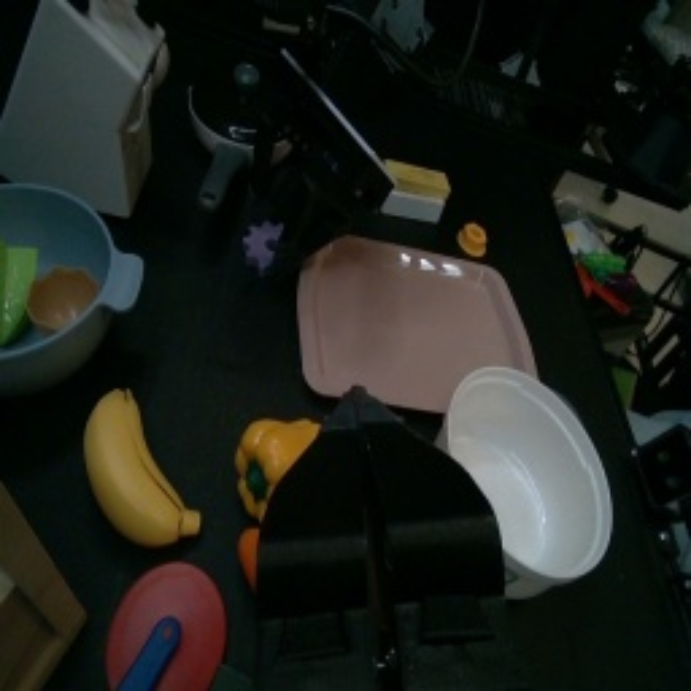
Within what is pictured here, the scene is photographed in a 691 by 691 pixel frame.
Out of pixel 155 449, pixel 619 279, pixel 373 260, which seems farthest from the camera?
pixel 619 279

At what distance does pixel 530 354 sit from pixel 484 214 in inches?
7.42

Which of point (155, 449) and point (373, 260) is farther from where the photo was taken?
point (373, 260)

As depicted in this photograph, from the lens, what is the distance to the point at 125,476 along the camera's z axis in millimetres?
263

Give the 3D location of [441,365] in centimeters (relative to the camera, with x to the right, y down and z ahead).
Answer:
(9.2, 1.2, 41.2)

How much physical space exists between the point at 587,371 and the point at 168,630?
0.443 meters

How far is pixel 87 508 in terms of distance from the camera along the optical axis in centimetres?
28.1

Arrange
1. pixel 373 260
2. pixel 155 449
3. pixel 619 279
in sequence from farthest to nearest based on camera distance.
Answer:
pixel 619 279 → pixel 373 260 → pixel 155 449

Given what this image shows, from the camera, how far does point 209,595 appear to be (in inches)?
10.23

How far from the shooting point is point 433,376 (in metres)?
0.403

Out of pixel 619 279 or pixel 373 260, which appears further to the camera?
pixel 619 279

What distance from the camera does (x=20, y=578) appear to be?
18.1cm

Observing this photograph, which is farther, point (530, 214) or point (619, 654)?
point (530, 214)

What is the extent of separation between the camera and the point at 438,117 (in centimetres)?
67.0

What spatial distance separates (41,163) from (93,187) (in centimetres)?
4.5

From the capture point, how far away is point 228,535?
29.3 cm

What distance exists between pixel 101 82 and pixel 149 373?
0.186 metres

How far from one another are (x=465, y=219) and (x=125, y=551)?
46.5 centimetres

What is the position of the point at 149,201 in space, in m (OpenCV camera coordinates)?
(-0.203, -0.114, 0.432)

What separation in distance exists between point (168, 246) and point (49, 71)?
13.7 cm

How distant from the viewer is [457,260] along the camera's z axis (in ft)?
1.606

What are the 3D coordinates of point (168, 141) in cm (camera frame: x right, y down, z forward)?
(-20.6, -17.9, 48.5)

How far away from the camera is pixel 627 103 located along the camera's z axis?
831 millimetres
